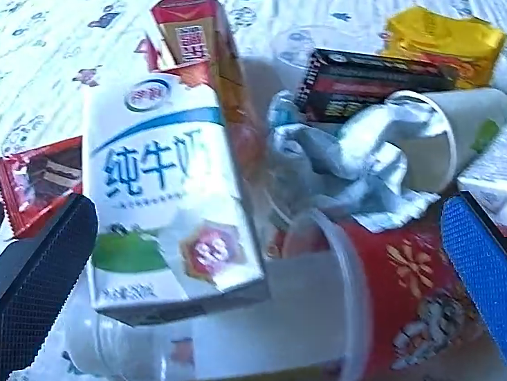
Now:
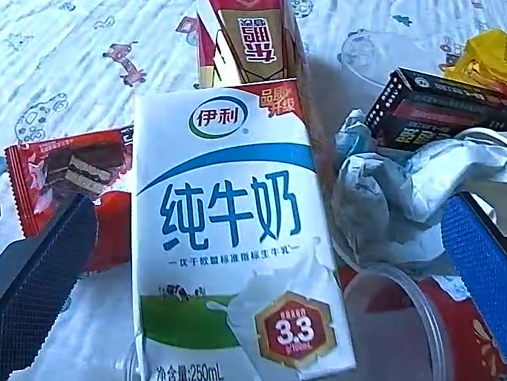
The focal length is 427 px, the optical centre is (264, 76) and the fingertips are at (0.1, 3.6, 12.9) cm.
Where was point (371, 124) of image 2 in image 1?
[299, 101]
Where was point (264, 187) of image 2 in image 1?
[183, 143]
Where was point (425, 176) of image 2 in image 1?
[351, 139]
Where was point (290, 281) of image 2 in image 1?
[206, 212]
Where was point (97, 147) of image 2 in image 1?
[69, 150]
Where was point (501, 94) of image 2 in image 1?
[427, 63]
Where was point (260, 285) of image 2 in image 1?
[183, 217]
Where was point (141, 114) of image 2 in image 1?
[88, 102]
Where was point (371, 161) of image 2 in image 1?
[293, 127]
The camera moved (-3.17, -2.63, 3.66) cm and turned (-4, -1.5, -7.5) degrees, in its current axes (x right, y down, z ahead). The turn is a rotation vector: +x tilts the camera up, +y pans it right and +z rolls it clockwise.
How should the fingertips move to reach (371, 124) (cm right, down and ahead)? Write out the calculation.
In image 1: (299, 101)
Lens distortion: small
Corrected for the turn = (299, 101) rotated by (4, 1.5, 7.5) degrees = (309, 76)
Shift in x = 309 - 371 = -62 px
Pixels from centre = 309 - 264 = 45 px
Depth = (focal length · move right - pixels from centre · move ahead) / shift = (427 · (-3.17) - 45 · 3.66) / (-62) = (-1353.59 - 164.7) / (-62) = -1518.29 / (-62) = 24.5 cm
Right of the camera ≈ 6.3 cm
Down from the camera ≈ 2.8 cm
Offset = (right, down, depth) - fingertips = (6.3, 2.8, 24.5) - (0.1, 3.6, 12.9) = (6.2, -0.8, 11.6) cm
If I closed now, would that point be between the fingertips? no
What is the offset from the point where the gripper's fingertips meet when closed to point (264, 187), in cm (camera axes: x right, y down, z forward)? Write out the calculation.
In image 1: (183, 143)
Lens distortion: small
Corrected for the turn = (183, 143) rotated by (4, 1.5, 7.5) degrees = (189, 102)
Shift in y = 102 - 187 = -85 px
Pixels from centre = 102 - 76 = 26 px
Depth = (focal length · move down - pixels from centre · move ahead) / shift = (427 · (-2.63) - 26 · 3.66) / (-85) = (-1123.01 - 95.16) / (-85) = -1218.17 / (-85) = 14.3 cm
Right of the camera = (x - centre x) · depth / focal length = (264 - 264) · 14.3 / 427 = 0.0 cm
Down from the camera = (y - centre y) · depth / focal length = (187 - 76) · 14.3 / 427 = 3.7 cm
Offset = (right, down, depth) - fingertips = (0.0, 3.7, 14.3) - (0.1, 3.6, 12.9) = (-0.1, 0.1, 1.4) cm
If I closed now, would that point be between the fingertips? maybe
